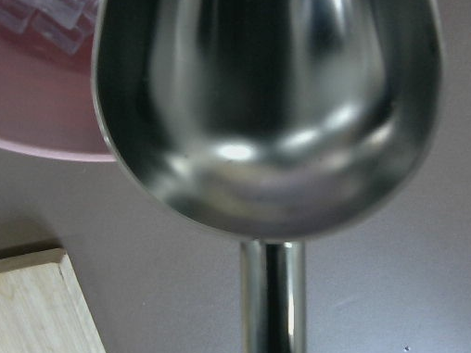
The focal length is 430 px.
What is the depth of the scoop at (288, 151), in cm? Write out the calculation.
Actual size: about 9.8 cm
Opposite edges: (113, 151), (423, 151)
Apparent size = 423 - 113 = 310 px
Depth = focal length * actual size / apparent size = 430 * 9.8 / 310 = 13.6 cm
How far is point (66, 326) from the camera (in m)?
0.270
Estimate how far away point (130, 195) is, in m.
0.259
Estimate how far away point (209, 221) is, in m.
0.116
